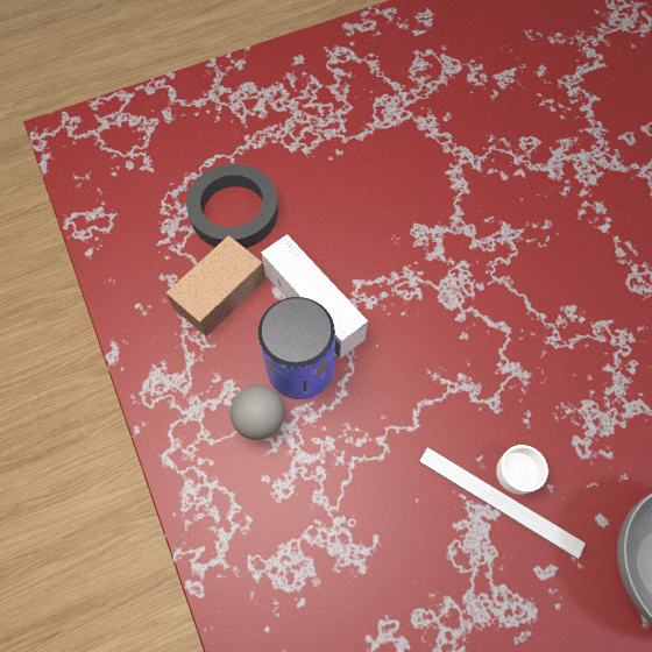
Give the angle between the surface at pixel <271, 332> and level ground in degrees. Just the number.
0
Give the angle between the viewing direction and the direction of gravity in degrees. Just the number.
24
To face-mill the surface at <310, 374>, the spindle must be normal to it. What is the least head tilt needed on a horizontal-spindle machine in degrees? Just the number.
0
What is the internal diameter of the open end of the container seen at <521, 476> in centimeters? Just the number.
4
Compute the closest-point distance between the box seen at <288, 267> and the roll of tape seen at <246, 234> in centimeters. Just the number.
4
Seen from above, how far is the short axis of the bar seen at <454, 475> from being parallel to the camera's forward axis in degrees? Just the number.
32
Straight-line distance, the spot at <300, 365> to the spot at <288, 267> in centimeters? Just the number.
15
